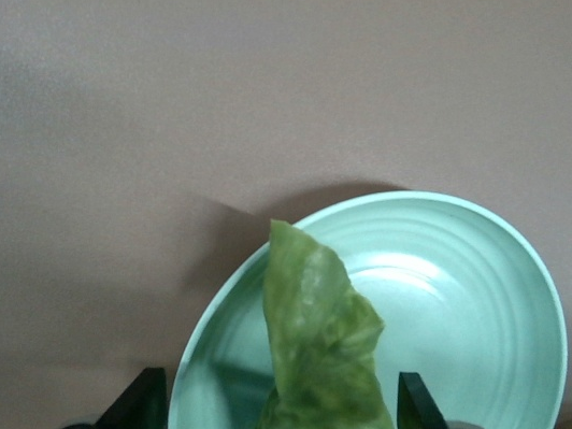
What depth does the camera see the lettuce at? 148 millimeters
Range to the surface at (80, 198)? 168 millimeters
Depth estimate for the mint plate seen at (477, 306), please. 210 millimeters
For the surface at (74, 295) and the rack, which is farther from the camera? no rack visible
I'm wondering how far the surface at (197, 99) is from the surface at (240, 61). 24 millimeters
